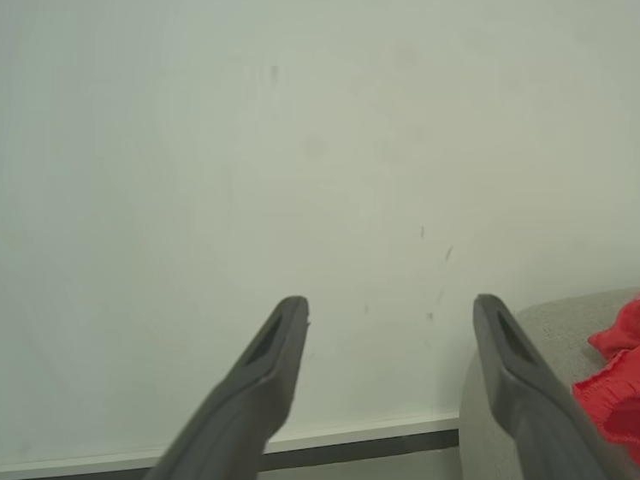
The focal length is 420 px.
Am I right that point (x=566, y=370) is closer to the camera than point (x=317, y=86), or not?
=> yes
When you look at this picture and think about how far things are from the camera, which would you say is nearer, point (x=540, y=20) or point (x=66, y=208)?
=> point (x=540, y=20)
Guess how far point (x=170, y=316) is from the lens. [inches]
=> 23.9 in
